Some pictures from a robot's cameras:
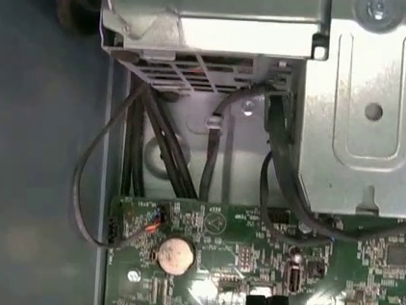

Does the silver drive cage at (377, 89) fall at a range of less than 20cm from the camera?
yes
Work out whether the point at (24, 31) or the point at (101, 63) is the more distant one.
point at (101, 63)
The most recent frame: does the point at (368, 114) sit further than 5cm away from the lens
yes
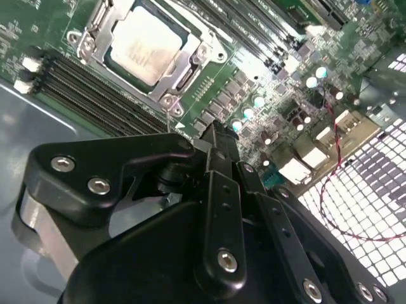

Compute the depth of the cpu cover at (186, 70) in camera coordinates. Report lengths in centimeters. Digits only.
18.8
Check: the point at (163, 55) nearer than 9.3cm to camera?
no
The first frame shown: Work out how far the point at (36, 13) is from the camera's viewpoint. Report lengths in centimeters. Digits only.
14.2
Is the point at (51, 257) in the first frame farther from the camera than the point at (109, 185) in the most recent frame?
yes
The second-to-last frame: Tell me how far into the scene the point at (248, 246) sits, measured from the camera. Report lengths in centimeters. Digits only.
21.1
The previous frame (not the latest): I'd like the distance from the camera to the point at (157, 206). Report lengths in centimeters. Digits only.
20.4
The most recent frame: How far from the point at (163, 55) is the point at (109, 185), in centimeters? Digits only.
13.5
